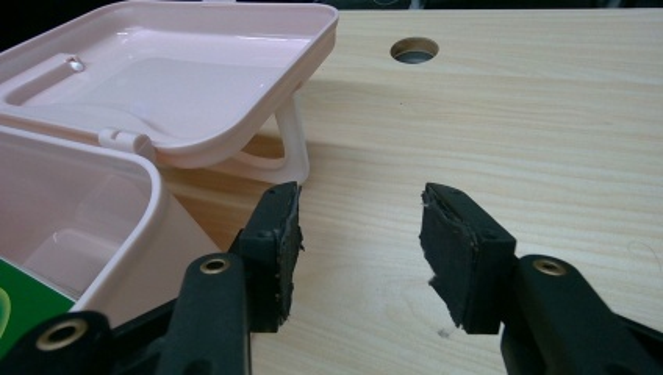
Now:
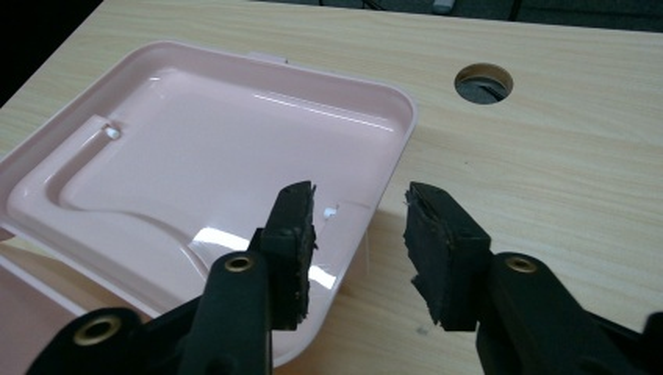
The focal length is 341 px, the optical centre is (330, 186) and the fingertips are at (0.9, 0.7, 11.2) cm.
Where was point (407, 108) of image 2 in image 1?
[330, 16]
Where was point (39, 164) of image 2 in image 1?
[3, 83]
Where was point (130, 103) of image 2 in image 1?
[97, 48]
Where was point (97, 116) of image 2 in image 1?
[63, 53]
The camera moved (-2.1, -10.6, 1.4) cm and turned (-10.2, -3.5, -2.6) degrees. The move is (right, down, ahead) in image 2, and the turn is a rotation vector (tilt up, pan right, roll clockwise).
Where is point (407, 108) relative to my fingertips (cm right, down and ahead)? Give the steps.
In image 1: (330, 16)
Lens distortion: small
Corrected for the turn = (330, 16) rotated by (10.2, 3.5, 2.6) degrees = (362, -68)
Parallax in y = -68 − 108 = -176 px
Pixels from centre = -68 − 186 = -254 px
Depth = (focal length × move down − pixels from centre × move ahead) / parallax = (341 × (-10.6) − (-254) × 1.4) / (-176) = (-3614.6 − (-355.6)) / (-176) = -3259 / (-176) = 18.5 cm
Right of the camera = (x − centre x) × depth / focal length = (407 − 330) × 18.5 / 341 = 4.2 cm
Down from the camera = (y − centre y) × depth / focal length = (108 − 186) × 18.5 / 341 = -4.2 cm
From the fingertips = (right, down, depth) − fingertips = (4.2, -4.2, 18.5) − (0.9, 0.7, 11.2) = (3.3, -4.9, 7.3) cm
If I closed now, would that point be between the fingertips? no
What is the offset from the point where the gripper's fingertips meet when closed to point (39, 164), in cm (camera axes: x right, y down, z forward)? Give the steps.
In image 1: (3, 83)
Lens distortion: small
Corrected for the turn = (3, 83) rotated by (10.2, 3.5, 2.6) degrees = (25, 5)
Parallax in y = 5 − 164 = -159 px
Pixels from centre = 5 − 186 = -181 px
Depth = (focal length × move down − pixels from centre × move ahead) / parallax = (341 × (-10.6) − (-181) × 1.4) / (-159) = (-3614.6 − (-253.4)) / (-159) = -3361.2 / (-159) = 21.1 cm
Right of the camera ≈ -18.2 cm
Down from the camera ≈ -1.4 cm
From the fingertips = (right, down, depth) − fingertips = (-18.2, -1.4, 21.1) − (0.9, 0.7, 11.2) = (-19.1, -2.1, 9.9) cm
If I closed now, would that point be between the fingertips? no
